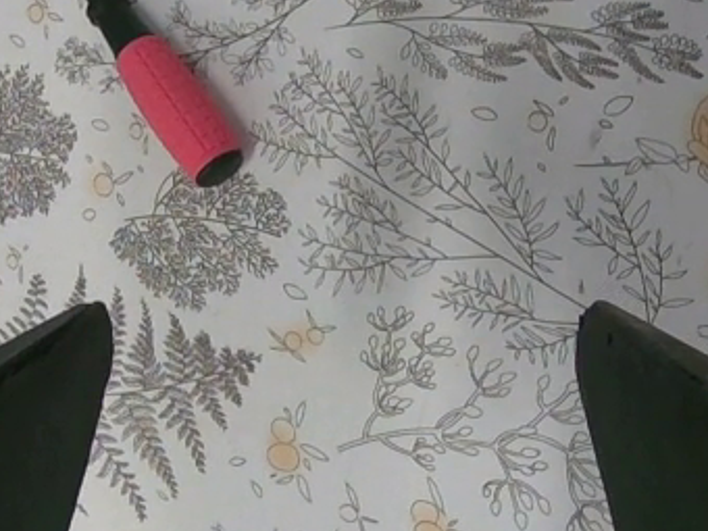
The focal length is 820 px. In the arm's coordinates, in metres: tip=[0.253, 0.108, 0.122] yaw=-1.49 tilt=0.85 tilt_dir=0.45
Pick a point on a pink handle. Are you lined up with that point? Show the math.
Pink handle: pixel (163, 88)
Going straight down, the gripper lands at: (489, 238)
Gap right in the image ≈ -0.104 m
Gap up in the image ≈ 0.049 m
Image right, in the arm's axes = (cos(yaw), sin(yaw)) = (cos(-1.49), sin(-1.49)) = (0.081, -0.997)
Image up, in the arm's axes = (-sin(yaw), cos(yaw)) = (0.997, 0.081)
Move = gap right × image right + gap up × image up = -0.104 × (0.081, -0.997) + 0.049 × (0.997, 0.081) = (0.040, 0.108) m
Goal = tip + move = (0.253, 0.108) + (0.040, 0.108) = (0.293, 0.216) m
Distance to move = √(0.040² + 0.108²) = 0.115 m
Lined up (within 0.02 m)? 0.115 ≥ 0.02, so no
